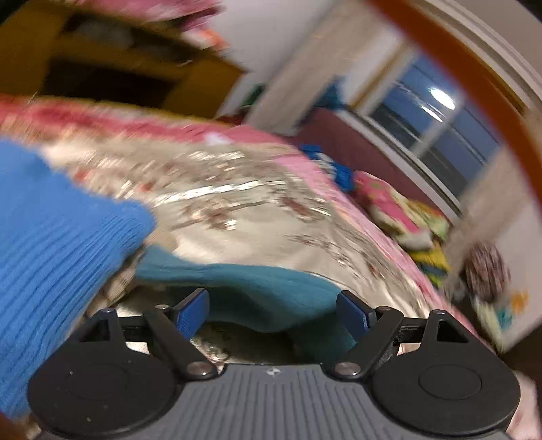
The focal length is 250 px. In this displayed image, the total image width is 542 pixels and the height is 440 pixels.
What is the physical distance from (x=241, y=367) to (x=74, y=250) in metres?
0.116

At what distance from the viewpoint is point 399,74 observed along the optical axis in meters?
1.891

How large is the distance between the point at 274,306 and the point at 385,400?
12.8 centimetres

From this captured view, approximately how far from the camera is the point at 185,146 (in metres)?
0.510

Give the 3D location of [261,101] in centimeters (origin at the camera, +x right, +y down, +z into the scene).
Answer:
(-10.3, -115.7, 196.9)

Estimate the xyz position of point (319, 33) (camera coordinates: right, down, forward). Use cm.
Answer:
(41.2, -179.3, 169.6)

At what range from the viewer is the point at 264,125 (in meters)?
2.047

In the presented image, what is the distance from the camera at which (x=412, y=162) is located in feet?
6.361

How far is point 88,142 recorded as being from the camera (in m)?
0.307

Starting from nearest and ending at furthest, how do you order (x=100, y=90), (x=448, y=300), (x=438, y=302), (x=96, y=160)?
1. (x=96, y=160)
2. (x=100, y=90)
3. (x=438, y=302)
4. (x=448, y=300)

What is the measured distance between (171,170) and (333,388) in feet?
1.385

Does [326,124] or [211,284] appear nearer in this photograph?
[211,284]

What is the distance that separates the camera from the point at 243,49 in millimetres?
1577

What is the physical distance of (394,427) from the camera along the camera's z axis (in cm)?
3.7

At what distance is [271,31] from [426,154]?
1.747m

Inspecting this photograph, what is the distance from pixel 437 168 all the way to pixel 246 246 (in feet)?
7.649

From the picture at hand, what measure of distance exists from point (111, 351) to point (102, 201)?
160mm

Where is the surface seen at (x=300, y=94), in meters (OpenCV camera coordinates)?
(0.240, -1.204, 1.920)

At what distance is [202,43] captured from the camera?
0.843 m

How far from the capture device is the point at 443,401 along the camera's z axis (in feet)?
0.129

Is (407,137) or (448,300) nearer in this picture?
(448,300)

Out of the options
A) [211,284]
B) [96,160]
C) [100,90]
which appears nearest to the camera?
[211,284]

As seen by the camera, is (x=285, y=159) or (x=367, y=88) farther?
(x=367, y=88)
